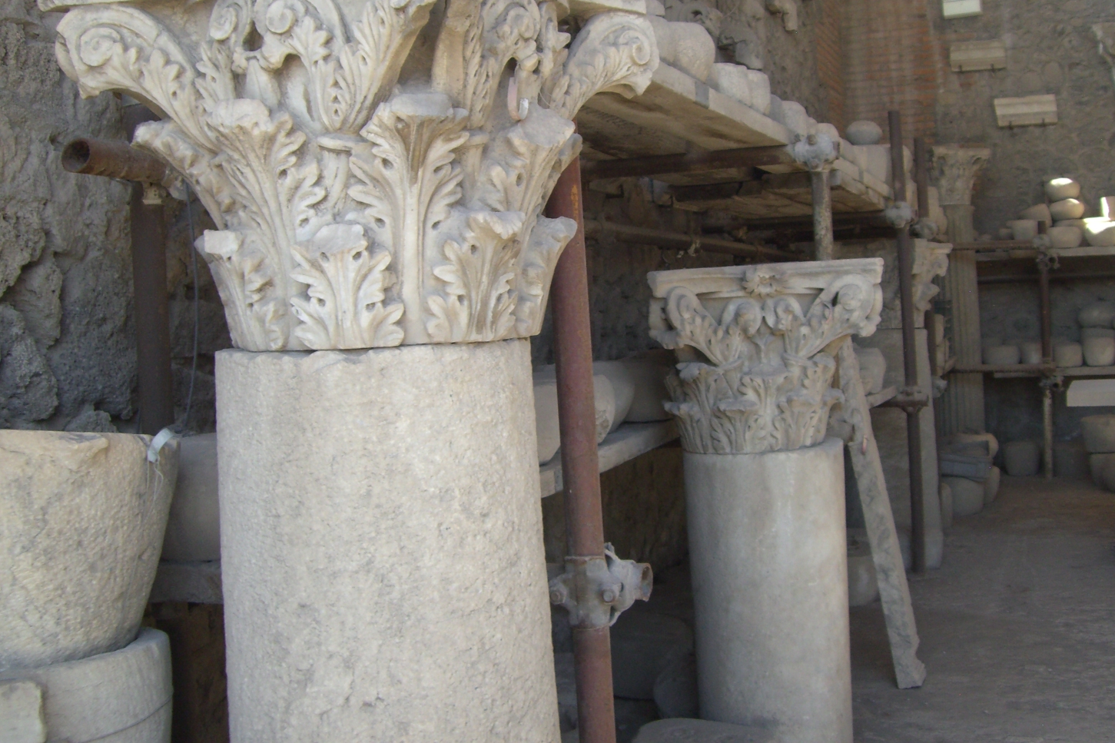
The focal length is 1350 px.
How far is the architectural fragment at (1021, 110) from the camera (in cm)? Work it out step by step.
Edges: (995, 113), (1057, 108)
Real size ≈ 38.5 cm
Apparent size = √((1057 − 995)² + (113 − 108)²) = 62 px
Distance from the camera = focal length × real size / apparent size = 1350 × 38.5 / 62 = 838.3 cm
